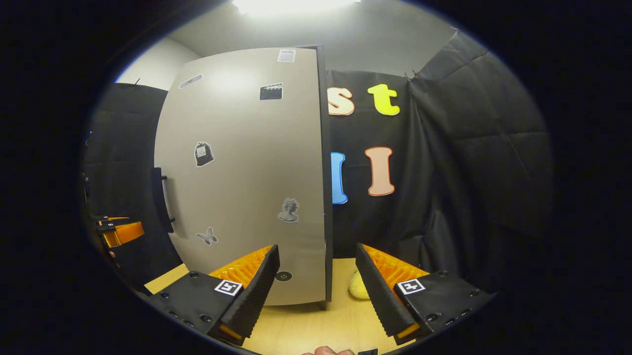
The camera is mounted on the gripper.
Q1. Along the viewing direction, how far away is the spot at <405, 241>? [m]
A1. ~0.803m

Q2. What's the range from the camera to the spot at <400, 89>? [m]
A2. ~0.767m

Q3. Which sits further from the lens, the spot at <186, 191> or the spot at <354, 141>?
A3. The spot at <354, 141>

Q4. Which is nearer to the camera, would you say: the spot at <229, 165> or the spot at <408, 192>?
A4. The spot at <229, 165>

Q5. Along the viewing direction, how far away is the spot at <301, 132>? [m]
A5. ~0.284m

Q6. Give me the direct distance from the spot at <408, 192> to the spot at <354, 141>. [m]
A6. ~0.459m

